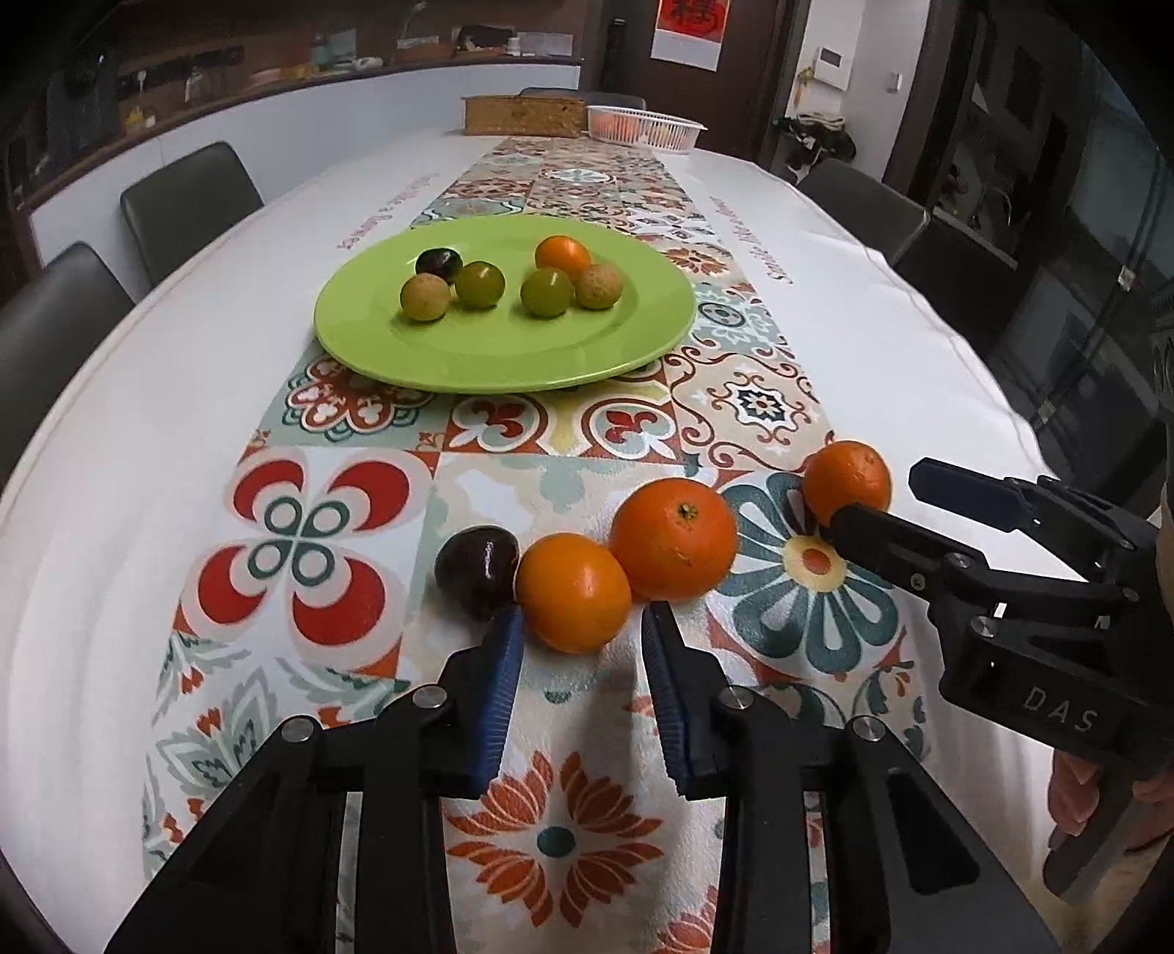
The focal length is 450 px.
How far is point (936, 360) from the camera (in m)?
0.304
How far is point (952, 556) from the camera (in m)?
0.085
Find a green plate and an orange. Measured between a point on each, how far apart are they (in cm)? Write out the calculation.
Green plate: at (499, 349), depth: about 21.1 cm
Orange: at (674, 534), depth: about 12.6 cm
Difference in the image plane: about 10.7 cm
Depth difference = 21.1 - 12.6 = 8.5 cm
Distance = sqrt(difference in the image plane^2 + depth difference^2) = sqrt(10.7^2 + 8.5^2) = 13.7 cm
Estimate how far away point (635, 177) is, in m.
0.505
